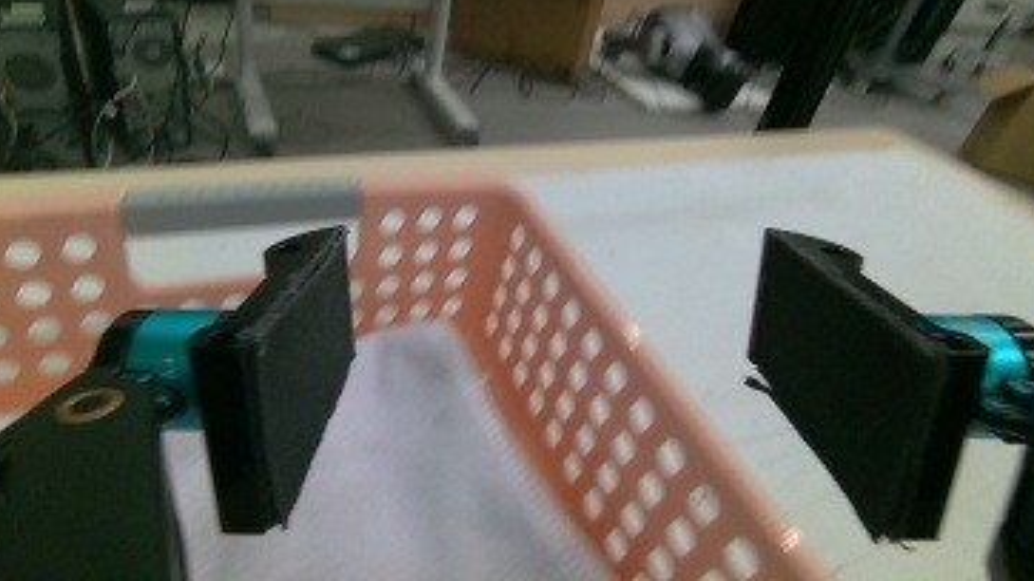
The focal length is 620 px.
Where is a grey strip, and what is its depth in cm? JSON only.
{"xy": [163, 212], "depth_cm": 20.9}
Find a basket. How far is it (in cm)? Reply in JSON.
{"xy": [15, 280], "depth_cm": 19.7}
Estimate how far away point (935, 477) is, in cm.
6.6
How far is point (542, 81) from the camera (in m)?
2.367
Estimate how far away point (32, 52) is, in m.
1.218
